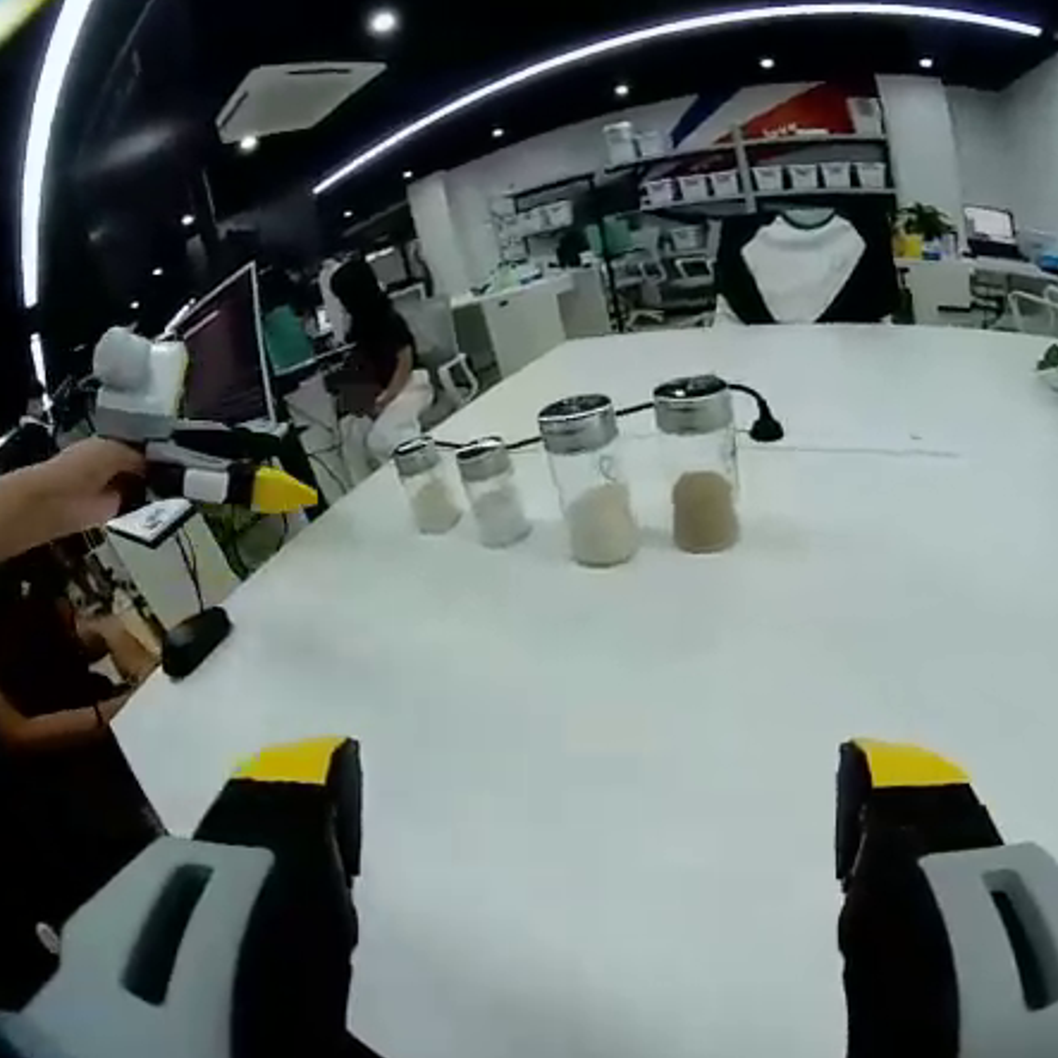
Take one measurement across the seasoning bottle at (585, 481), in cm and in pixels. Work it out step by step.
True span ≈ 4.6 cm
Edge pixels: (558, 487), (621, 475)
Span in pixels = √((621 - 558)² + (487 - 475)²) = 64 px
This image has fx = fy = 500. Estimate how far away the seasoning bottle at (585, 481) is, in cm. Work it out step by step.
Distance from the camera = focal length × true span / span in pixels = 500 × 4.6 / 64 = 35.9 cm
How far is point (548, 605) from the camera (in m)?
0.363
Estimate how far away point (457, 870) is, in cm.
19.7
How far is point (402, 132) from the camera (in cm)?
324.8
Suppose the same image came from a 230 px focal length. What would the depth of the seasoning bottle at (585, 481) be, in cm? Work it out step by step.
Distance from the camera = focal length × true span / span in pixels = 230 × 4.6 / 64 = 16.5 cm
